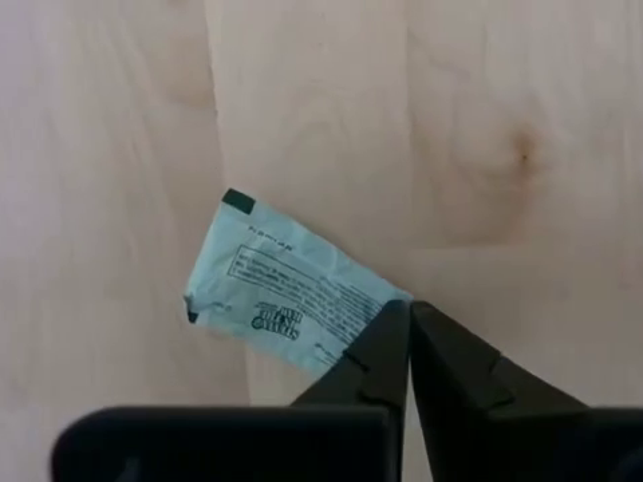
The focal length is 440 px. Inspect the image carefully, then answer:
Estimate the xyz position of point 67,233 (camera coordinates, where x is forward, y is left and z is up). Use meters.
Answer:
(0.133, 0.073, 0.002)

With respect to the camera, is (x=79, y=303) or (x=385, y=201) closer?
(x=385, y=201)

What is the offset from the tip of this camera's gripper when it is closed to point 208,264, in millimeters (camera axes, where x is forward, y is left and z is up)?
(12, 51, 13)

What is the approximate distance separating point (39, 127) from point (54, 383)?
79 millimetres

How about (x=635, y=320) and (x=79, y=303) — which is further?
(x=79, y=303)

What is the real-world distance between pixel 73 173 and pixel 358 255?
0.274 ft

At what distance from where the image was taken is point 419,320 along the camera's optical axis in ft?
0.30

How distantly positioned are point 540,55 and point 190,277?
0.337 ft

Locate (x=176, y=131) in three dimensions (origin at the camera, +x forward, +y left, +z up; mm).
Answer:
(118, 37, 28)

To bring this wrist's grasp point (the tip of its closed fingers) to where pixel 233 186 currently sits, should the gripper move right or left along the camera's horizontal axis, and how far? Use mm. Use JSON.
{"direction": "left", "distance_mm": 44}

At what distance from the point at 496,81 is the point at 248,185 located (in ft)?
0.21

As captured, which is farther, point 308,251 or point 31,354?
point 31,354

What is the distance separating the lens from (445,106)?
0.10 m

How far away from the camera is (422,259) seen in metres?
0.11

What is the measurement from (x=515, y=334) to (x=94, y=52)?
130mm

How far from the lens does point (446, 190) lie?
102 mm

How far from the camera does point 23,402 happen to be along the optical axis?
15.0 cm

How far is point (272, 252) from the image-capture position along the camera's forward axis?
0.12m

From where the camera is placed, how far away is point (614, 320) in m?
0.10

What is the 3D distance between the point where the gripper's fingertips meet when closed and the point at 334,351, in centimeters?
2.2

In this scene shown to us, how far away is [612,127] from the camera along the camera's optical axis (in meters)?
0.09

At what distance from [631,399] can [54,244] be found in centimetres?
16.3

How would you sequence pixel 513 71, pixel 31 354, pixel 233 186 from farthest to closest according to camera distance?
pixel 31 354, pixel 233 186, pixel 513 71

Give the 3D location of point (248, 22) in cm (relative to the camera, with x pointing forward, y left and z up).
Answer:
(10.7, 1.7, 5.3)

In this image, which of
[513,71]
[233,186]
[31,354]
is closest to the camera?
[513,71]

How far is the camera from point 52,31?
0.12 metres

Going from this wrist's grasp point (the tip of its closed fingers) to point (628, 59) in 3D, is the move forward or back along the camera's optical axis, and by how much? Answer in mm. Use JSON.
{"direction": "back", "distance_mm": 20}
